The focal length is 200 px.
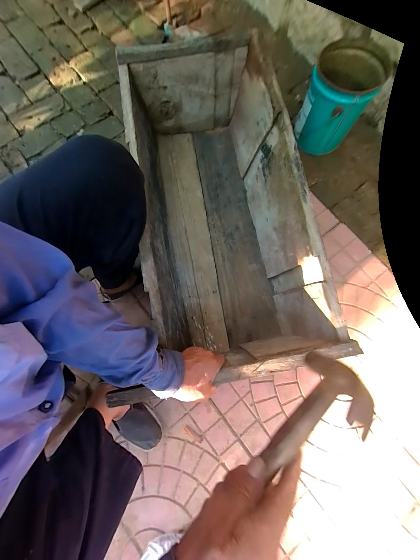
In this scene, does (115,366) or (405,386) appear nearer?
(115,366)

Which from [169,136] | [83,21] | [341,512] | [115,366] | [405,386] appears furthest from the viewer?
[83,21]

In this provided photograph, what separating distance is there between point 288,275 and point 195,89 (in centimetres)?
72.3

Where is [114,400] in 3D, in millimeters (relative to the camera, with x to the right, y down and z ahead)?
(-178, 223, 377)

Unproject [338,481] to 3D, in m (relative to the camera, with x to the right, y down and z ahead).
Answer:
(0.408, 0.639, 0.642)

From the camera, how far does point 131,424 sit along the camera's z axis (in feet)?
1.988

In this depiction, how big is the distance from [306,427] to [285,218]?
0.487m

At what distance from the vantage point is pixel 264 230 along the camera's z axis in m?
0.690

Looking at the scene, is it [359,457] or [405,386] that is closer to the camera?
[359,457]

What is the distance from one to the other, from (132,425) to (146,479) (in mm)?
187

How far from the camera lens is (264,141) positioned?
63.5 cm

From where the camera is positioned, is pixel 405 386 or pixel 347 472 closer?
pixel 347 472

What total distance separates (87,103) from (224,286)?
1042 millimetres

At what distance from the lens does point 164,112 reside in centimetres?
78.7

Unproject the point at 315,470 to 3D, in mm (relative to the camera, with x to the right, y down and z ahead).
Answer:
(335, 603, 642)

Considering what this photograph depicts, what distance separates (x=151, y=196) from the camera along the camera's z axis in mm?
554

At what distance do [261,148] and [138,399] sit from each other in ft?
2.515

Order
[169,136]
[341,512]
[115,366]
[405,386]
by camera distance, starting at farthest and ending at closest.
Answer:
[169,136]
[405,386]
[341,512]
[115,366]

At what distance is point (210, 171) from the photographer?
2.718ft

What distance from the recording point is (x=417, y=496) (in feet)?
2.079

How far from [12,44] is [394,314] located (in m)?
2.020

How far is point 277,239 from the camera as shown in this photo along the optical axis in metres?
0.616

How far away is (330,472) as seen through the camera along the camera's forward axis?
2.110 feet
